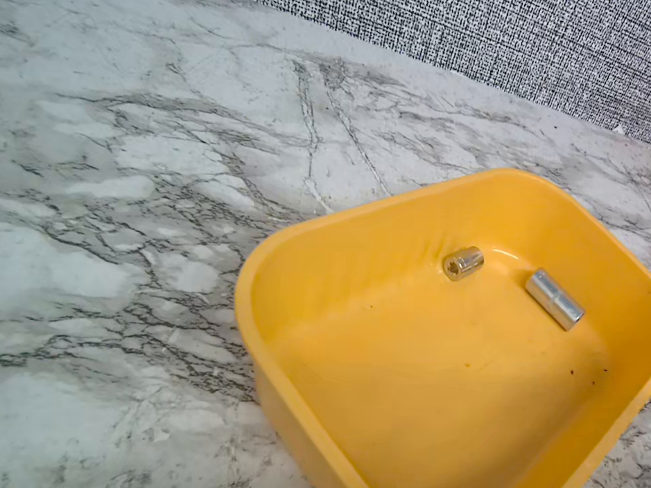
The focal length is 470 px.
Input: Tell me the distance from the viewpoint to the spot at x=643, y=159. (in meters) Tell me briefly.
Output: That's 0.485 m.
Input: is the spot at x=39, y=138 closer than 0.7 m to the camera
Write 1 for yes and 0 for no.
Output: 1
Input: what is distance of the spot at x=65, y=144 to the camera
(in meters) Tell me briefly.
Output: It's about 0.318 m away.
